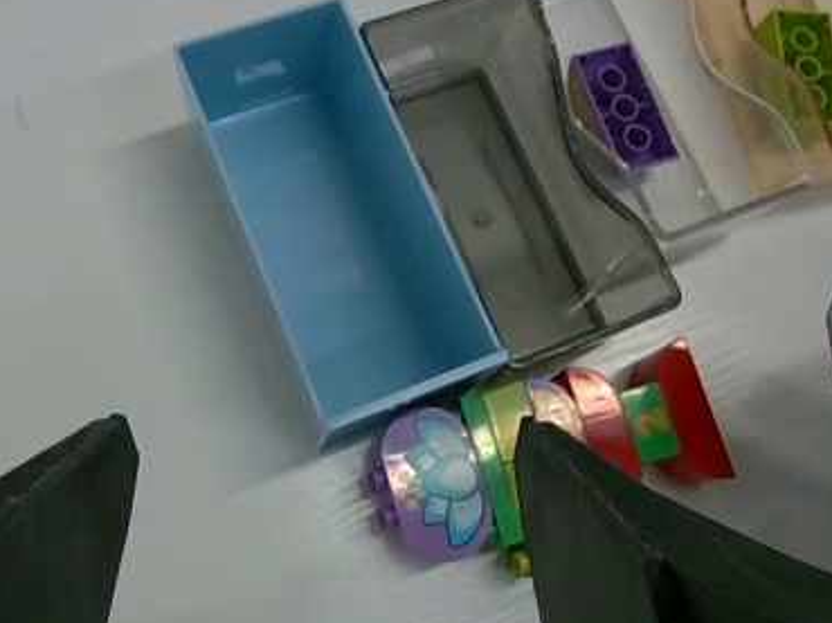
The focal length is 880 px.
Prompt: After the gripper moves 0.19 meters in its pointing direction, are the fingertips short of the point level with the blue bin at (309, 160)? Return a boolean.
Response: true

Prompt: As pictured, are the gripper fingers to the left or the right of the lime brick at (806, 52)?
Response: left

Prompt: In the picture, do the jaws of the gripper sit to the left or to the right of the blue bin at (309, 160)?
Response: right

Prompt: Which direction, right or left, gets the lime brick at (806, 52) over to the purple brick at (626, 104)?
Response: left

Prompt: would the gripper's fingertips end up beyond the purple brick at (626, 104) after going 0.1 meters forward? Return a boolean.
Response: false

